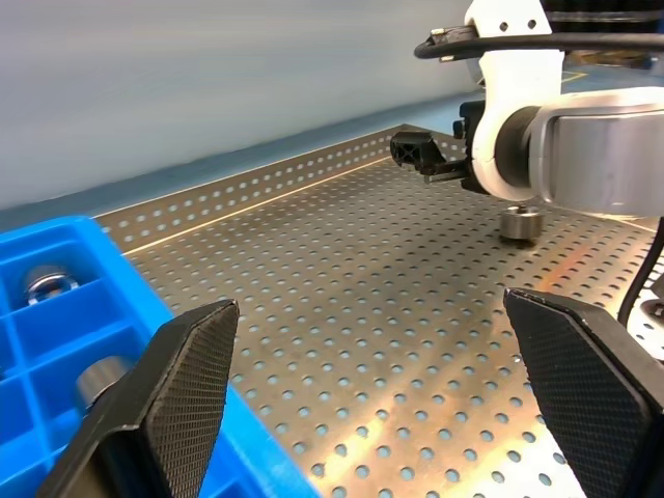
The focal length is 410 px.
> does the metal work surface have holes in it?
Yes, it's perforated.
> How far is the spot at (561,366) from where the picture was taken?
Approximately 80 millimetres.
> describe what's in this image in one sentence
A wrist camera view shows two black ribbed gripper fingers over a perforated metal surface, with a blue compartment tray on the left, and a small metal cylinder and a white and grey robot arm on the right.
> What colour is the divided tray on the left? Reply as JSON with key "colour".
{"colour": "blue"}
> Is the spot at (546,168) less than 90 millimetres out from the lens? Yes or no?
No.
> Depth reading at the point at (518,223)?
Approximately 350 millimetres.
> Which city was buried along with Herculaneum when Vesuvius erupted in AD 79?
Pompeii was buried in that eruption.
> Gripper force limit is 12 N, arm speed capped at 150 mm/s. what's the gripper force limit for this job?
12 N
